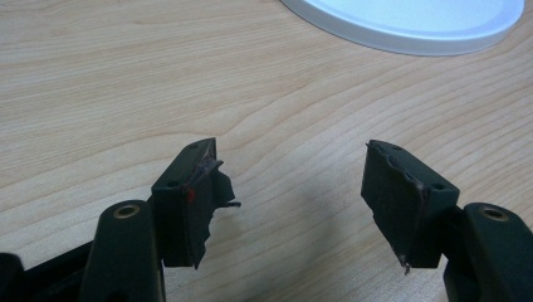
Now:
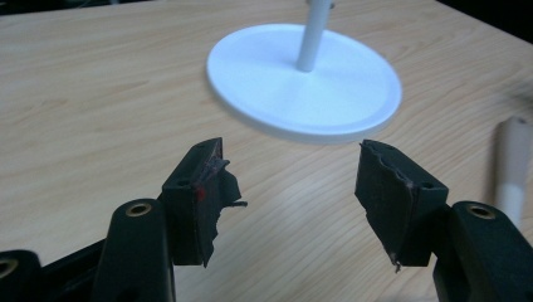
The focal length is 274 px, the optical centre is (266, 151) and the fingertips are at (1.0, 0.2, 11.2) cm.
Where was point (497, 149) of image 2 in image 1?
out of view
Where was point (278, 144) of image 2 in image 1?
[360, 51]
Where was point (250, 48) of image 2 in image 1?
out of view
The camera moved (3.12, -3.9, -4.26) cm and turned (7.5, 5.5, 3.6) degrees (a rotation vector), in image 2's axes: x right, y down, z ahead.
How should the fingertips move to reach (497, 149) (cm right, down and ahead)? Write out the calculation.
In image 1: out of view, so can't triangulate
Estimated depth ≈ 25.9 cm
Right of the camera ≈ 22.1 cm
Down from the camera ≈ -0.2 cm
Offset = (right, down, depth) - fingertips = (22.1, -0.2, 25.9) - (1.0, 0.2, 11.2) = (21.1, -0.4, 14.7) cm
If I closed now, would that point be between the fingertips? no
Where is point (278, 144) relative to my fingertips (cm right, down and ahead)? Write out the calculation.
In image 1: (360, 51)
Lens distortion: small
Corrected for the turn = (360, 51) rotated by (-7.5, -5.5, -3.6) degrees = (324, 88)
Parallax in y = 88 - 144 = -56 px
Pixels from centre = 88 - 151 = -63 px
Depth = (focal length * move down - pixels from centre * move ahead) / parallax = (274 * (-3.9) - (-63) * (-4.26)) / (-56) = (-1068.6 - 268.38) / (-56) = -1336.98 / (-56) = 23.9 cm
Right of the camera = (x - centre x) * depth / focal length = (278 - 266) * 23.9 / 274 = 1.0 cm
Down from the camera = (y - centre y) * depth / focal length = (144 - 151) * 23.9 / 274 = -0.6 cm
Offset = (right, down, depth) - fingertips = (1.0, -0.6, 23.9) - (1.0, 0.2, 11.2) = (0.0, -0.8, 12.7) cm
If I closed now, would that point be between the fingertips? no
